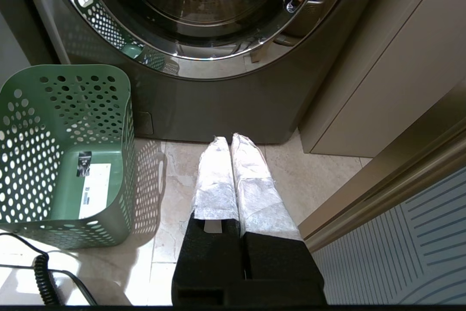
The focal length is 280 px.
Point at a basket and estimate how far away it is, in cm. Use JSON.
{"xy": [16, 164], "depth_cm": 61.7}
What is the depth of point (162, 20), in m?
0.567
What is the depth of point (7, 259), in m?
0.695
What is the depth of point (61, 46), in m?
0.637
